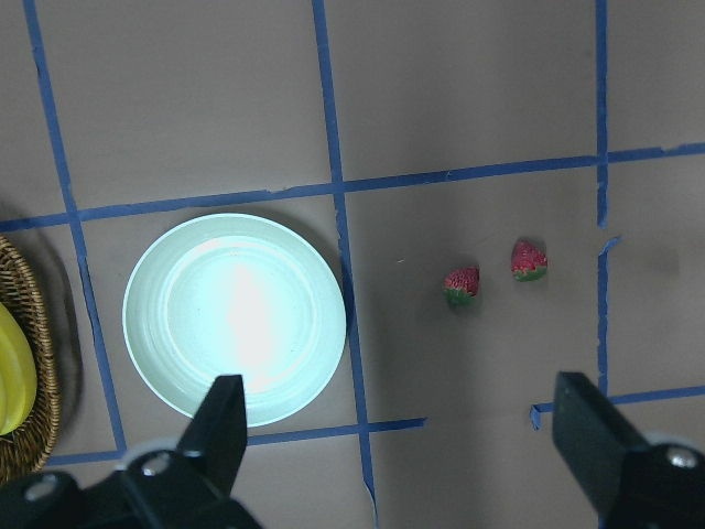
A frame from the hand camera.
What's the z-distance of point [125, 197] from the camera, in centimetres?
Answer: Its depth is about 45.4 cm.
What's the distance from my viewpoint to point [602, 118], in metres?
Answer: It's 0.454 m away.
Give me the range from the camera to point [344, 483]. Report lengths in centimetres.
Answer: 51.7 cm from the camera.
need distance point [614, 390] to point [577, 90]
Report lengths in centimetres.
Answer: It comes to 28.8 cm.
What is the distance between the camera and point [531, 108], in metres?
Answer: Its depth is about 0.450 m.
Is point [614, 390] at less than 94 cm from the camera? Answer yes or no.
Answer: yes
